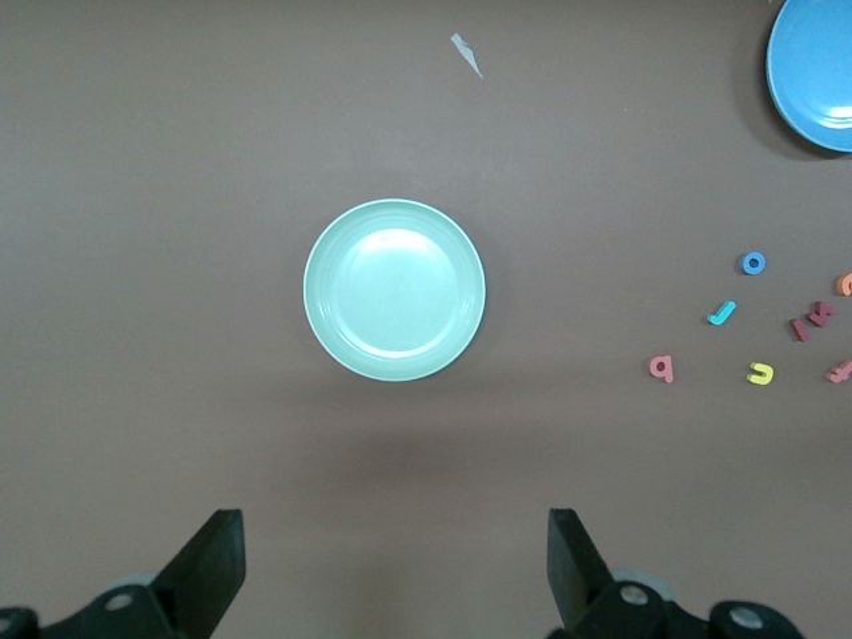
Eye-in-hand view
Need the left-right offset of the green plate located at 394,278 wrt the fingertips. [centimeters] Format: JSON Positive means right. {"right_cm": -3.0}
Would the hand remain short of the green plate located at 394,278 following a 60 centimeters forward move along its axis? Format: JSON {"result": false}
